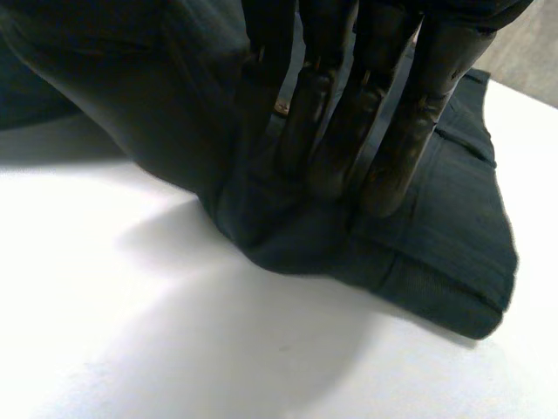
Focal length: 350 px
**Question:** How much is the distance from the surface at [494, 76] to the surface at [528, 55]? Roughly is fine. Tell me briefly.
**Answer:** They're about 5 centimeters apart.

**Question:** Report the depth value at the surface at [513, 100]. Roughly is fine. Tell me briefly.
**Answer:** That's 45 centimeters.

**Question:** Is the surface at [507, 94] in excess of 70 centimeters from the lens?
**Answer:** no

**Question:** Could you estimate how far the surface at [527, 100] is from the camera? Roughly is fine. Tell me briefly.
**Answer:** The depth is 49 centimeters.

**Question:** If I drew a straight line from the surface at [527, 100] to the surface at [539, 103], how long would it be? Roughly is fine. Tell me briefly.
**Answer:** About 2 centimeters, straight-line.

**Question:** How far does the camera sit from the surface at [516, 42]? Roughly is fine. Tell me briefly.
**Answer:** Close to 52 centimeters.

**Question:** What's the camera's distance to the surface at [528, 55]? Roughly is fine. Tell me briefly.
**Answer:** Estimated at 51 centimeters.

